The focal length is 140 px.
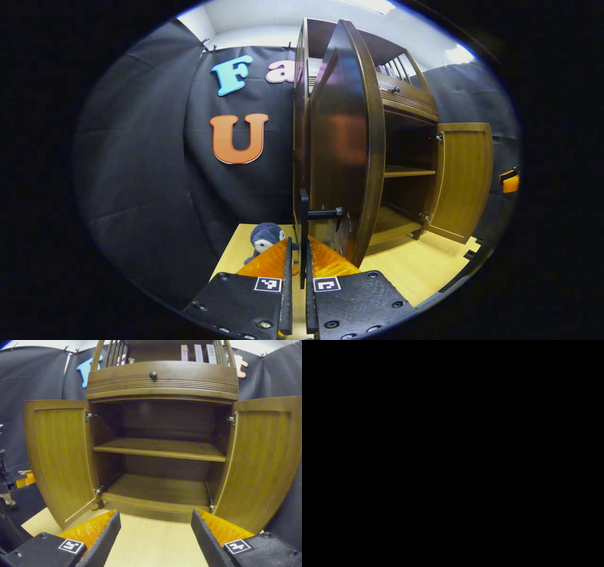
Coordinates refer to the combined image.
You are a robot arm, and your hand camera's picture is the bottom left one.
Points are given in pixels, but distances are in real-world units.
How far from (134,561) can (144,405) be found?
899 mm

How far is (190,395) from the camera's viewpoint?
40.8cm

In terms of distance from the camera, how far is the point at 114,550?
40.0 centimetres

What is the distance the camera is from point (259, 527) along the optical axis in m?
0.192

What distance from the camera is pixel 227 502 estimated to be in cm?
40.4

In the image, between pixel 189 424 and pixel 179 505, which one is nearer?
pixel 179 505

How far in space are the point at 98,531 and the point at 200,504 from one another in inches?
24.65

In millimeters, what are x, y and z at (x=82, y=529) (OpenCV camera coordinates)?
(-63, 76, 94)

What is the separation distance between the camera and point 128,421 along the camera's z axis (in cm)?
83.4

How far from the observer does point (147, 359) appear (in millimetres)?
744

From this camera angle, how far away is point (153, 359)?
2.419 feet

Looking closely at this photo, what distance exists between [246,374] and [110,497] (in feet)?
4.668

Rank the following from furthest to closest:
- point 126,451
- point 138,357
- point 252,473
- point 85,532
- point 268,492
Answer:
point 138,357, point 126,451, point 252,473, point 268,492, point 85,532

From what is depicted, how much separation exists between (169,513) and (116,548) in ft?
1.163

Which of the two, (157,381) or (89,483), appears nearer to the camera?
(157,381)

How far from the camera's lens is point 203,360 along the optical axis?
57.7cm

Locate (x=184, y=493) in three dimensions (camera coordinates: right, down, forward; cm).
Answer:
(18.7, 24.9, 72.0)
